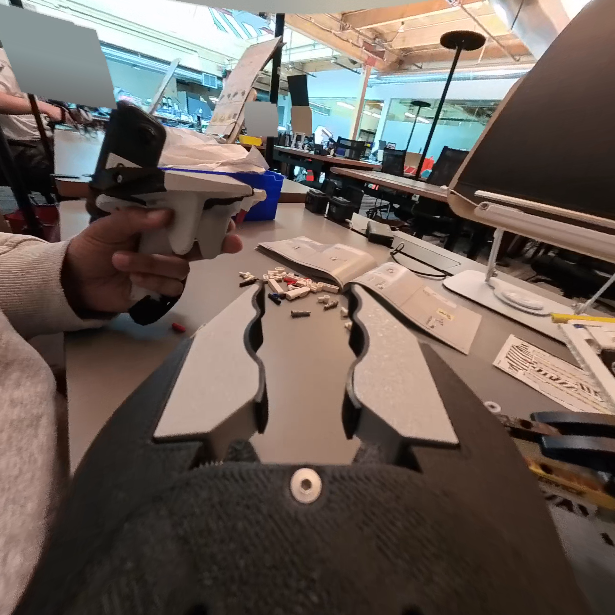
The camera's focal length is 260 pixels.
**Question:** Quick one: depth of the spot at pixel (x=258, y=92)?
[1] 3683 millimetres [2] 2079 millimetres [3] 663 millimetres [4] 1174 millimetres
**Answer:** 1

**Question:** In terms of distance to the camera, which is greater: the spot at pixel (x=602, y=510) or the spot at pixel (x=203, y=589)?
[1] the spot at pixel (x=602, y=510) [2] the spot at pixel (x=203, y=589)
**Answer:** 1

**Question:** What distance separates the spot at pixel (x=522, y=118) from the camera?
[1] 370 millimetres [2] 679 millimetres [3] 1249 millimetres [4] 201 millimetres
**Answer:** 1

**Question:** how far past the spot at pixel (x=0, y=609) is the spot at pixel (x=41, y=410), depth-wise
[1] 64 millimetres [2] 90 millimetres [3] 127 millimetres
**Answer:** 1

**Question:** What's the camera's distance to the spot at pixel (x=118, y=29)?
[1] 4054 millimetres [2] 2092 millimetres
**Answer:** 1

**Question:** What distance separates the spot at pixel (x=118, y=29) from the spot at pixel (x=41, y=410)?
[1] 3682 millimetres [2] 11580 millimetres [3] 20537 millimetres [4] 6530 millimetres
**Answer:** 4

